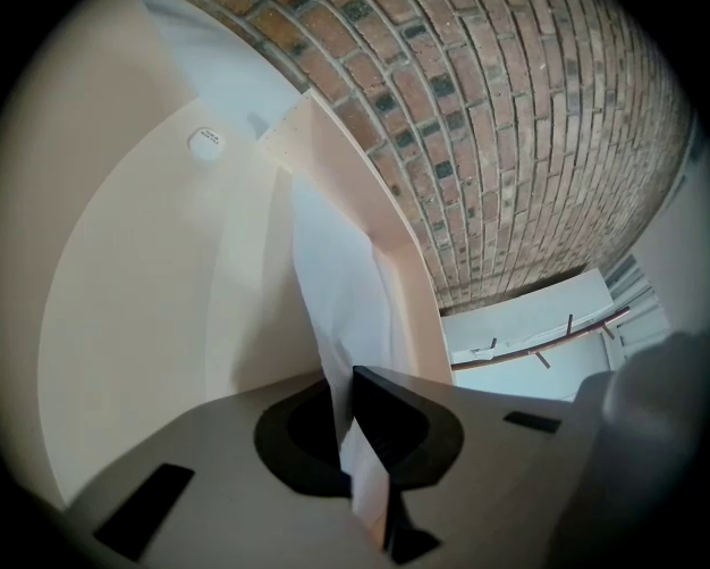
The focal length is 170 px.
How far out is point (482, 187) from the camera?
36.8cm

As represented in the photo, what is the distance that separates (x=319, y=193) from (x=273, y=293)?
3.90 inches

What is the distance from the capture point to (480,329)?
932mm

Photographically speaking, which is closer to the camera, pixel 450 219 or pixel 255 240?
pixel 255 240

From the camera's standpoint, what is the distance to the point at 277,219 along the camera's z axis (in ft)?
0.322

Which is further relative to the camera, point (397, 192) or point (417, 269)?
point (397, 192)

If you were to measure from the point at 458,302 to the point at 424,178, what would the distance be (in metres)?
0.916

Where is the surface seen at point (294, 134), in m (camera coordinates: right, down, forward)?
(-0.041, -0.101, 0.090)

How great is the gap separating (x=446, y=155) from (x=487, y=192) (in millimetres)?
179

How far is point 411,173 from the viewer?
0.358 m

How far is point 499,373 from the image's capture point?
40.94 inches

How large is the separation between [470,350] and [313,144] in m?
1.208

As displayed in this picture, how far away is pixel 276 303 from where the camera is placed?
0.288ft

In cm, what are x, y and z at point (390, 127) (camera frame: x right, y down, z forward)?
(7.3, -31.6, 27.0)

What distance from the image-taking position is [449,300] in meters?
0.991

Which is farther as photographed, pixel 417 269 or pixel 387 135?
pixel 387 135

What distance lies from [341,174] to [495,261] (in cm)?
83.2

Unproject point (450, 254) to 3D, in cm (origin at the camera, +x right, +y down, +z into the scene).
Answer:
(37.7, -11.5, 61.9)

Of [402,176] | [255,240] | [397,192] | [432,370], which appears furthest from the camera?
[397,192]

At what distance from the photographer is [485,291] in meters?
0.900

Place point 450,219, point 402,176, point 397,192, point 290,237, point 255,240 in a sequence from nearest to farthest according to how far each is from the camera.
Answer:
point 255,240
point 290,237
point 402,176
point 397,192
point 450,219

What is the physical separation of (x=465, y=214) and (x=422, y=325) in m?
0.456

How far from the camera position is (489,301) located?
1.030 meters
